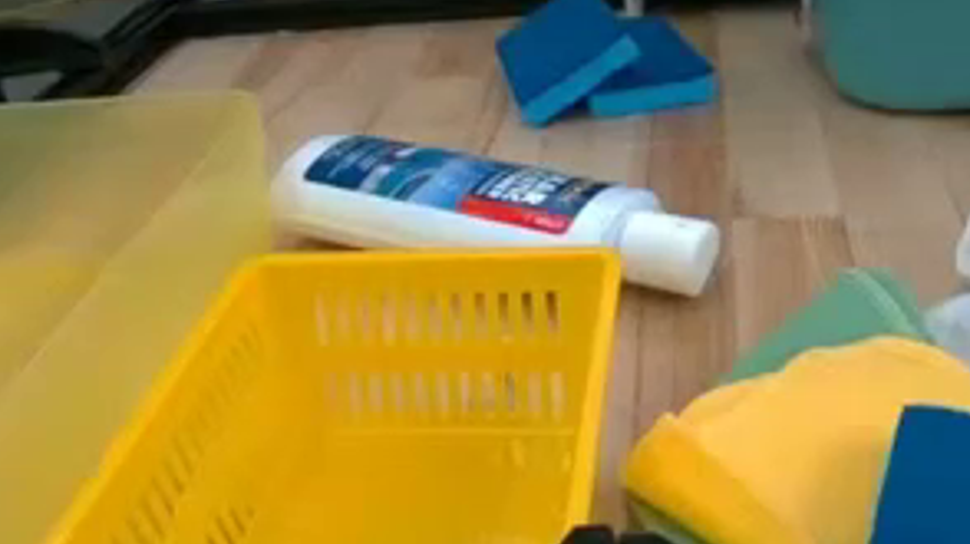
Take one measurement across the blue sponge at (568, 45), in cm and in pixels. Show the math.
Real size ~ 6.3 cm
Endpoints: (510, 88), (611, 14)
Apparent size = sqrt((611 - 510)**2 + (88 - 14)**2) = 125 px
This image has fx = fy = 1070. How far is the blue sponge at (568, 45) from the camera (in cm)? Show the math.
Distance from the camera = focal length * real size / apparent size = 1070 * 6.3 / 125 = 53.9 cm
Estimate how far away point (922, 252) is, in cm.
40.0
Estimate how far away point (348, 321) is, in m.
0.324
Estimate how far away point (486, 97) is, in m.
0.570
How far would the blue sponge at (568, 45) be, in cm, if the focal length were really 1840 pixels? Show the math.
Distance from the camera = focal length * real size / apparent size = 1840 * 6.3 / 125 = 92.7 cm
